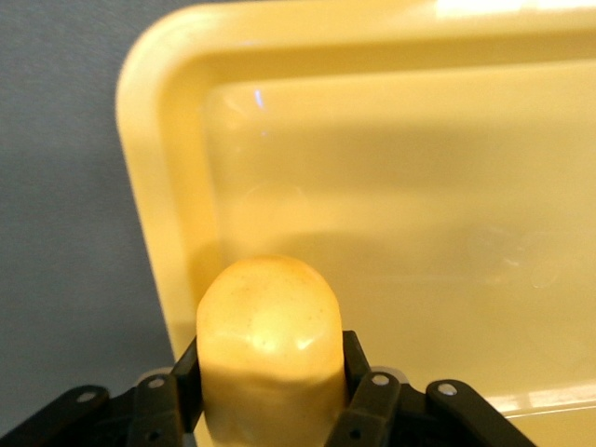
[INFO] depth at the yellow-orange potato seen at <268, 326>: 121 mm.
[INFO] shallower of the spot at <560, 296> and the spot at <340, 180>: The spot at <340, 180>.
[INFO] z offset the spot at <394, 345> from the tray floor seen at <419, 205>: 29 mm.
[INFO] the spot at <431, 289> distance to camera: 191 mm.
